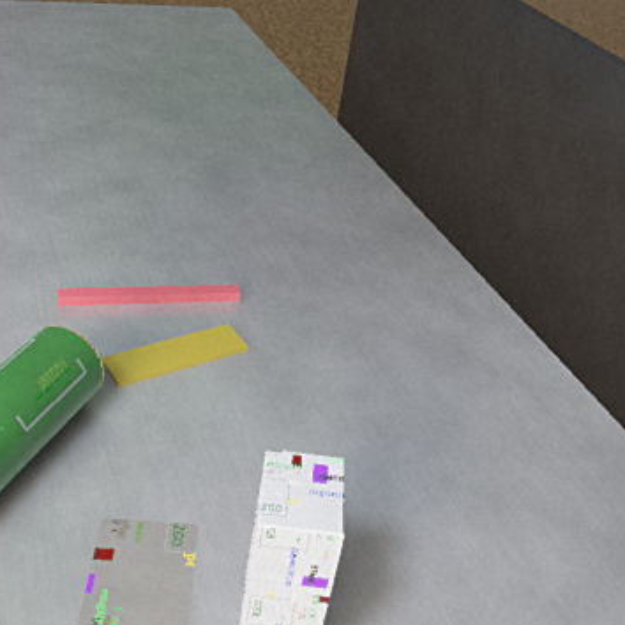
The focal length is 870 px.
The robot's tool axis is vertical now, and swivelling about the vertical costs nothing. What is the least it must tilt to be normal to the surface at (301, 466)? 0 degrees
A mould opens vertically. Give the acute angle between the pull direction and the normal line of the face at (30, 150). 0 degrees
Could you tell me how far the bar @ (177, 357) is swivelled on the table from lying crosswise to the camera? 33 degrees
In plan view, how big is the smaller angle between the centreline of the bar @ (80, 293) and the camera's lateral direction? 14 degrees
